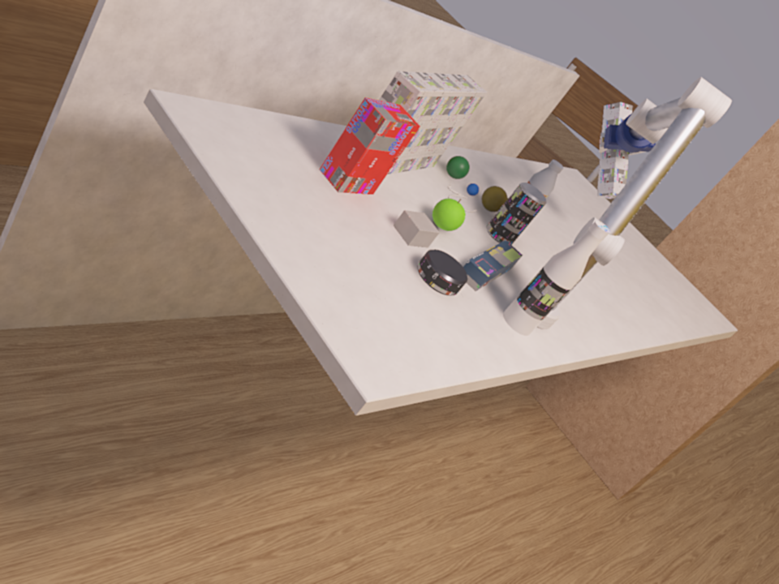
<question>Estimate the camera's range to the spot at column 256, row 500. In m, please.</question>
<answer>Approx. 1.87 metres.</answer>
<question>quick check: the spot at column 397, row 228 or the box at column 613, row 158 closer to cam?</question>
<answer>The spot at column 397, row 228.</answer>
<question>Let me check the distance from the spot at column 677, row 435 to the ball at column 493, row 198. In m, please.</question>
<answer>Approx. 1.31 metres.</answer>
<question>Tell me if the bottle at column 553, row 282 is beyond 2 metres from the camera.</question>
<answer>Nope.</answer>
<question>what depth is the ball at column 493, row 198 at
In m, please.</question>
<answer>Approx. 1.72 metres.</answer>
